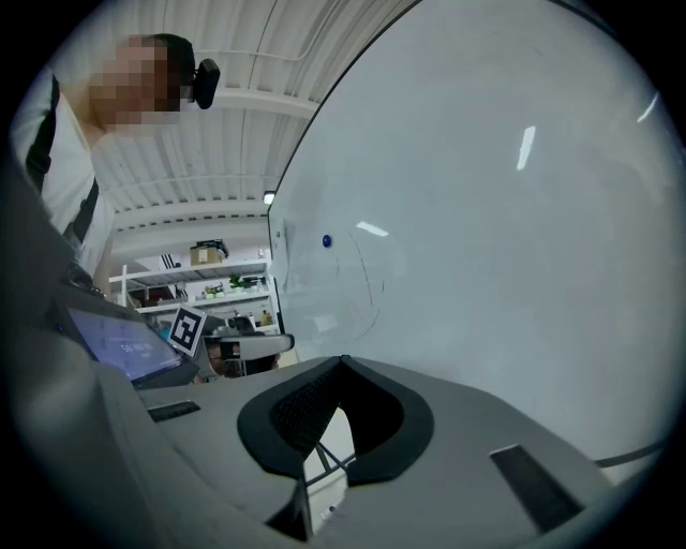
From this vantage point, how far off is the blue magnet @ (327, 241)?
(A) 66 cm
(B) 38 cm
B
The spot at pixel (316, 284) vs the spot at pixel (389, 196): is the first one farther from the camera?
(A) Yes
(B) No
A
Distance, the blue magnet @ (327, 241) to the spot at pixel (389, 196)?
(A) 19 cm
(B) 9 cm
A
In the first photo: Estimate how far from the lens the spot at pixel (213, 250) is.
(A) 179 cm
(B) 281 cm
A
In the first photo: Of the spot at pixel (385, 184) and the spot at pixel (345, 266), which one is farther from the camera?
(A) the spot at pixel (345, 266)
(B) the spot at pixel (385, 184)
A
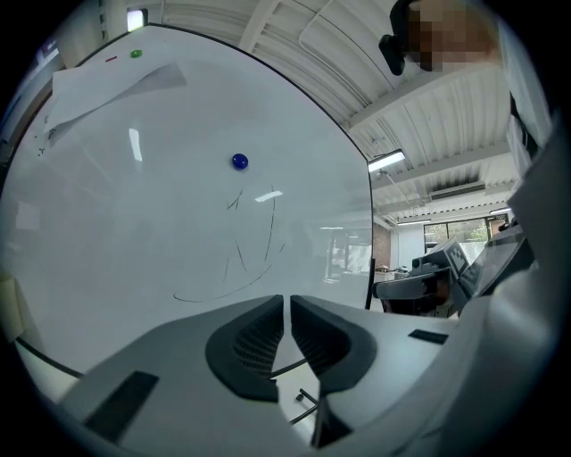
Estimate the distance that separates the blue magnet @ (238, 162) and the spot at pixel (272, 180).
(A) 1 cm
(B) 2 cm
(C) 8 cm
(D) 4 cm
C
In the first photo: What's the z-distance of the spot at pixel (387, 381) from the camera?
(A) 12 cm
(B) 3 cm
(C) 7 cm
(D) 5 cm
C
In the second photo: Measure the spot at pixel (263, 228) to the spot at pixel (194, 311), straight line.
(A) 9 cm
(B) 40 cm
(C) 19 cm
C
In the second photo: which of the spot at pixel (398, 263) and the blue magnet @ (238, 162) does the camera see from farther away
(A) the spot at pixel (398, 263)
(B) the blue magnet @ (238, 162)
A
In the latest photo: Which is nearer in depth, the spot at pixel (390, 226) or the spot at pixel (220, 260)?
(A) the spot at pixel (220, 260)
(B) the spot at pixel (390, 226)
A
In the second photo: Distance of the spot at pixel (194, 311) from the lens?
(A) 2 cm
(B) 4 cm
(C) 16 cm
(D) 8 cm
C
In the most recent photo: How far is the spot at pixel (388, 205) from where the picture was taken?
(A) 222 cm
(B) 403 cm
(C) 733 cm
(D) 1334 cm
B
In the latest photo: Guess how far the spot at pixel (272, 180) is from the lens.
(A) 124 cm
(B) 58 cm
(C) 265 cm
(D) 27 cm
D
